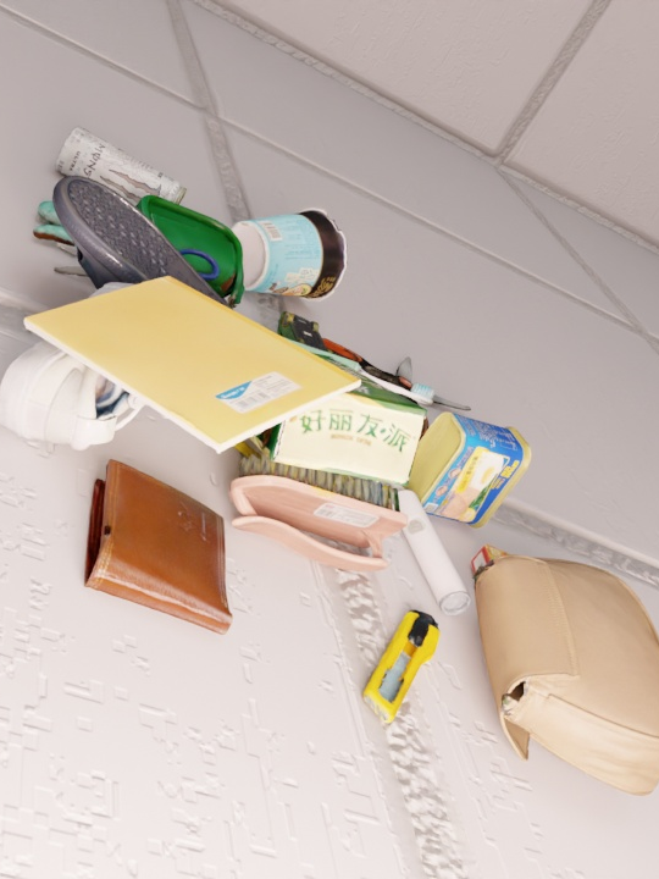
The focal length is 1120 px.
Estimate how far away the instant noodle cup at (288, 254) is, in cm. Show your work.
Endpoints: (242, 252), (346, 252)
True size ≈ 12.2 cm
Size in pixels = 346 - 242 = 104 px
Distance = focal length × true size / size in pixels = 1120 × 12.2 / 104 = 131.4 cm
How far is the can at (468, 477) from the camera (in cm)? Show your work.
Endpoints: (418, 445), (523, 475)
True size ≈ 10.3 cm
Size in pixels = √((523 - 418)² + (475 - 445)²) = 109 px
Distance = focal length × true size / size in pixels = 1120 × 10.3 / 109 = 105.8 cm
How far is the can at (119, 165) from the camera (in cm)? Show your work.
Endpoints: (62, 146), (179, 204)
True size ≈ 15.1 cm
Size in pixels = √((179 - 62)² + (204 - 146)²) = 131 px
Distance = focal length × true size / size in pixels = 1120 × 15.1 / 131 = 129.1 cm
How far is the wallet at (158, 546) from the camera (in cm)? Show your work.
Endpoints: (108, 461), (226, 631)
True size ≈ 14.1 cm
Size in pixels = √((226 - 108)² + (631 - 461)²) = 207 px
Distance = focal length × true size / size in pixels = 1120 × 14.1 / 207 = 76.3 cm
